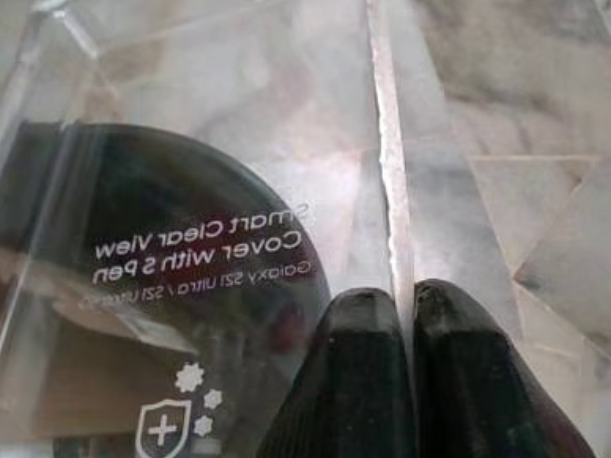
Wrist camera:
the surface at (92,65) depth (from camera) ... 17.6 cm.
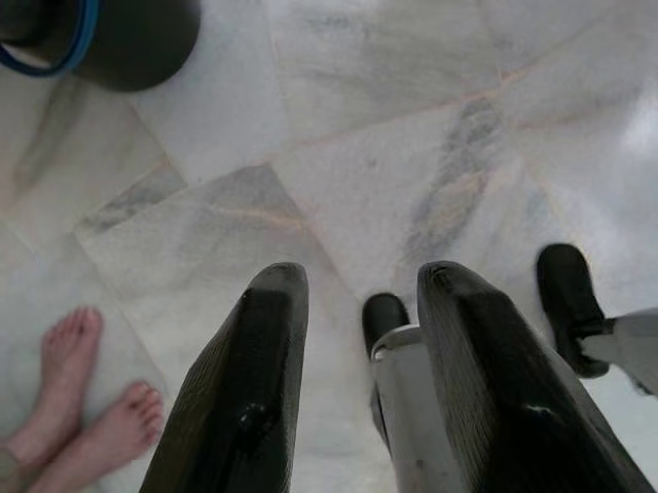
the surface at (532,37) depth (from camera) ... 61.3 cm.
